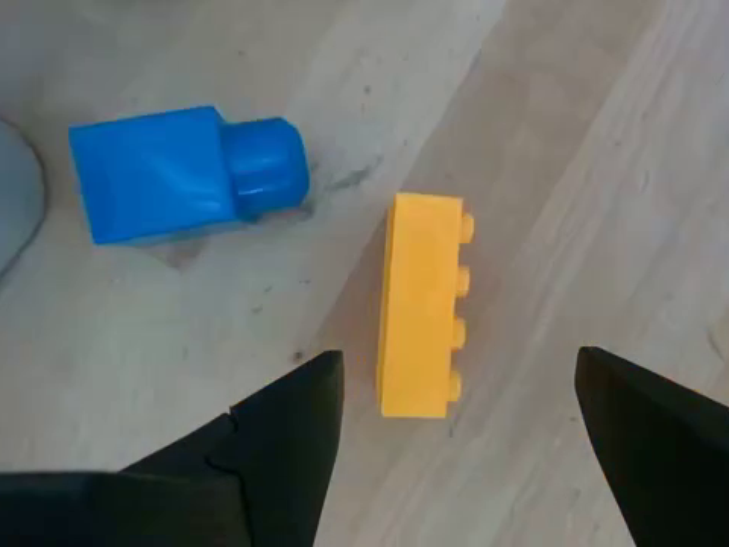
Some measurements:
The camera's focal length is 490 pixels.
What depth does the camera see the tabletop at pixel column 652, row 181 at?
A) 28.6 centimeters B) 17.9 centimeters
B)
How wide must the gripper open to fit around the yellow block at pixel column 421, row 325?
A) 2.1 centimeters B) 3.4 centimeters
A)
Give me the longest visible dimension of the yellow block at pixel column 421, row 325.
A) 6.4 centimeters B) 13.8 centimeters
A)
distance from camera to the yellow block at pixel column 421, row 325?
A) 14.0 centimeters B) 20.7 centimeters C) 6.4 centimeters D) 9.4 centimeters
A)
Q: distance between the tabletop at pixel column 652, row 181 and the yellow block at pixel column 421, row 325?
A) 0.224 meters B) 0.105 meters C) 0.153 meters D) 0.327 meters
B)
